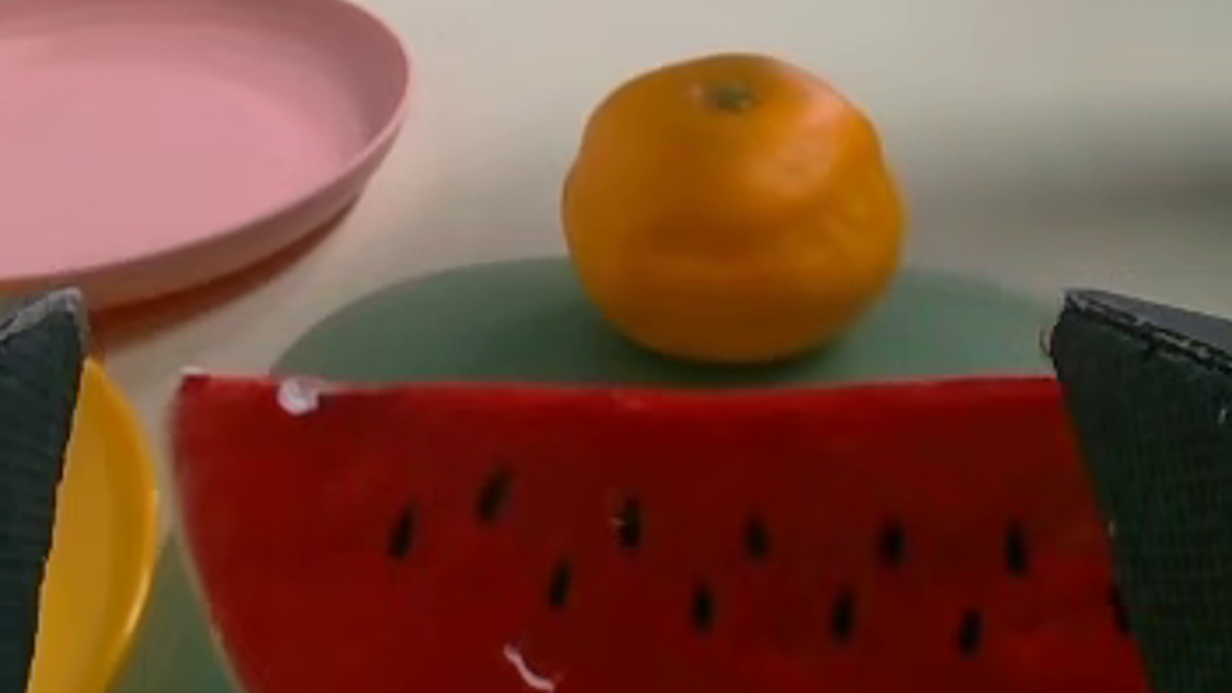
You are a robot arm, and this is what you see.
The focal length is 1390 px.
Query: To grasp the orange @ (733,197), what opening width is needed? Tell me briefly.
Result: 72 mm
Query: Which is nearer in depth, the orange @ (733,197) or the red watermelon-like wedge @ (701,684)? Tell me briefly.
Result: That's the red watermelon-like wedge.
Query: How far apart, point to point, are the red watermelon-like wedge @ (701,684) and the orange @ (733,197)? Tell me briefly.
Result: Straight line: 127 mm.
